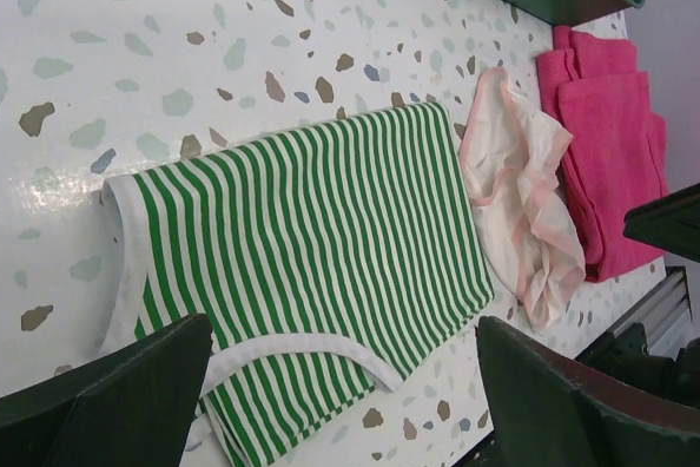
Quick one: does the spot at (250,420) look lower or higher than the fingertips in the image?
lower

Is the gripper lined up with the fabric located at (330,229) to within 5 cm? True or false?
false

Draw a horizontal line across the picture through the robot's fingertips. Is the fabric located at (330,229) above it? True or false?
true

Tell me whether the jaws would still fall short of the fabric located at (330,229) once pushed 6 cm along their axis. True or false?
true

